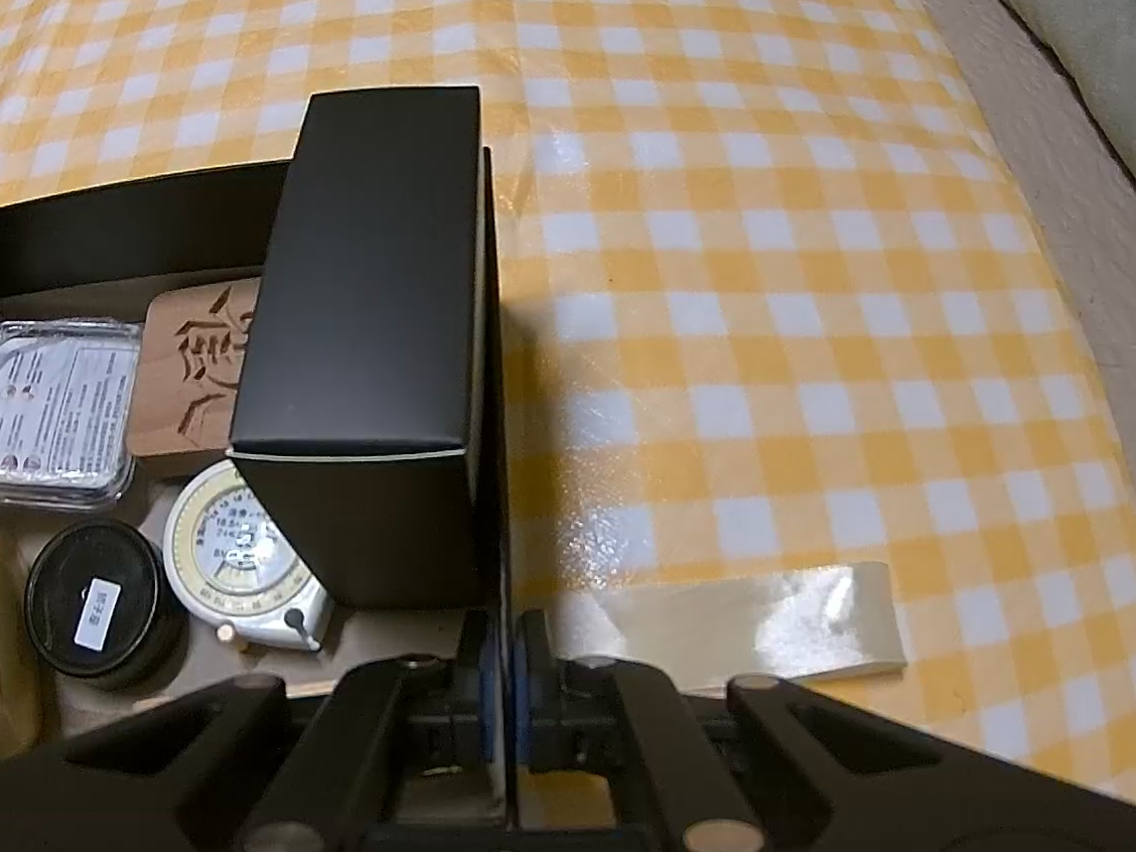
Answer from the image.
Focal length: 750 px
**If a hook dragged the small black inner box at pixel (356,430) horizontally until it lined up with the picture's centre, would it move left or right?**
right

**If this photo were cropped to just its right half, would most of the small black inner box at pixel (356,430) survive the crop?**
no

